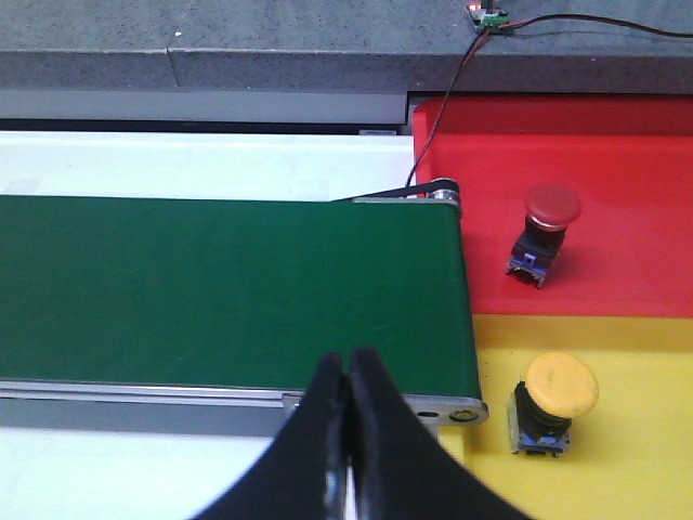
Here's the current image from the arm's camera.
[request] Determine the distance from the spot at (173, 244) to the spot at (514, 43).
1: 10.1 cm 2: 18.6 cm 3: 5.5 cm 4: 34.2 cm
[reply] 4
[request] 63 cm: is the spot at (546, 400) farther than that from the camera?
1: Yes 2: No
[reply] 2
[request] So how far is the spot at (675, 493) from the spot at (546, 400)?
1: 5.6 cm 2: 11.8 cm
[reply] 2
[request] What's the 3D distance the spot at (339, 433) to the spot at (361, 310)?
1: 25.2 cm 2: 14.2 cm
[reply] 1
